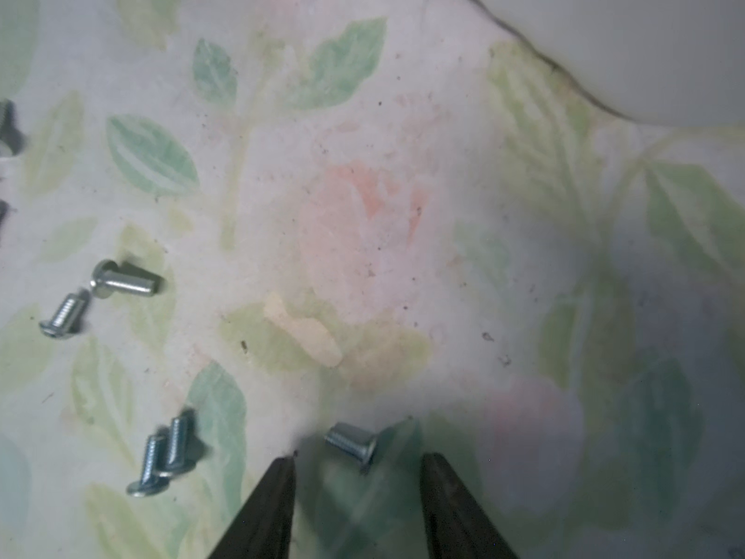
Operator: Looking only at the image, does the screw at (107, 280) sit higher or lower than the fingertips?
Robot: higher
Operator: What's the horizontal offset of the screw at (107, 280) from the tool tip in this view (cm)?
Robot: left: 7.6
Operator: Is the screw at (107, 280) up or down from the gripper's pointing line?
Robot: up
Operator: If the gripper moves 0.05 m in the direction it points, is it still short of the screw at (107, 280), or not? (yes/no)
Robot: no
